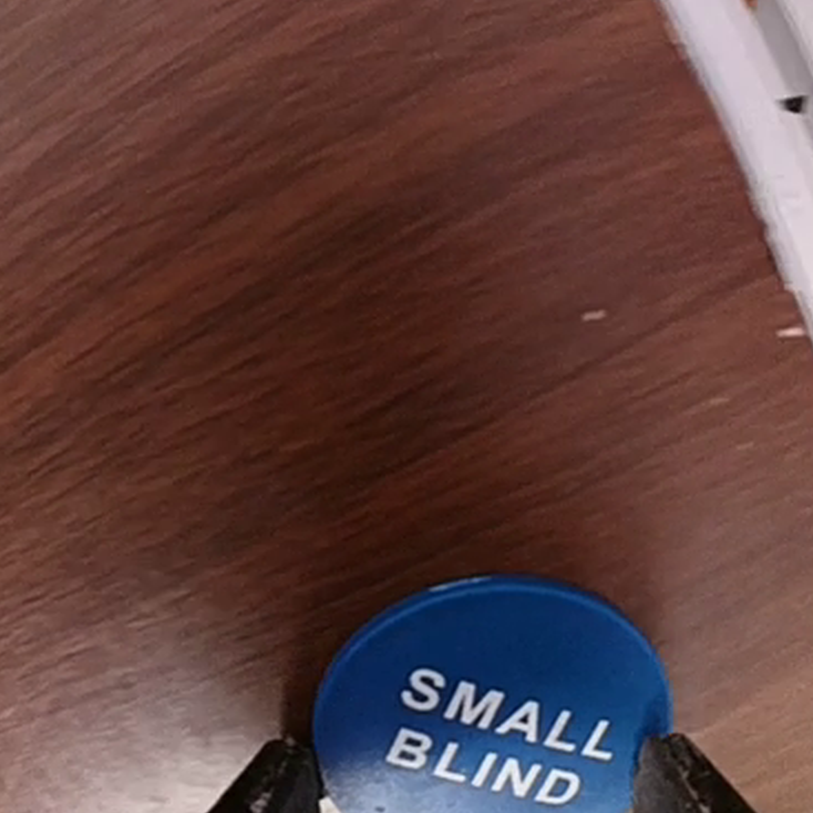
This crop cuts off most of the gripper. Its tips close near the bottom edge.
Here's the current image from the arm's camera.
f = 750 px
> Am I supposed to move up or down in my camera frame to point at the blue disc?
up
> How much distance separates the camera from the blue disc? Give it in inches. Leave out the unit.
3.5
